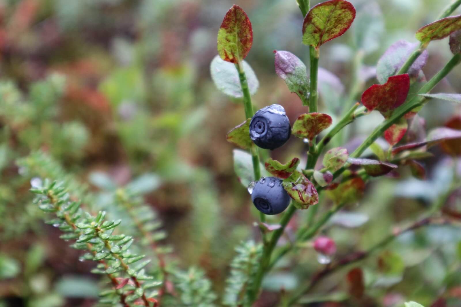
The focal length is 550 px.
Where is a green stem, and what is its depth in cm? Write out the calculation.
Pixel: (249, 115)
Edges: (239, 62), (264, 241)
Span in pixels = √((264 - 239)² + (241 - 62)²) = 181 px
Physical span ≈ 3.4 cm
Distance = focal length · physical span / span in pixels = 550 · 3.4 / 181 = 10.3 cm
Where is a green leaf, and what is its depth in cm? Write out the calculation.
Pixel: (234, 35)
Edges: (232, 62), (238, 5)
Span in pixels = √((238 - 232)² + (62 - 5)²) = 57 px
Physical span ≈ 1.0 cm
Distance = focal length · physical span / span in pixels = 550 · 1.0 / 57 = 9.6 cm
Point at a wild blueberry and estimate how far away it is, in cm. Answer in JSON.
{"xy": [270, 127], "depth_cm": 9.4}
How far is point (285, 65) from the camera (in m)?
0.098
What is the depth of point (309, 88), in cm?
9.9
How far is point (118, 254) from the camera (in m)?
0.100
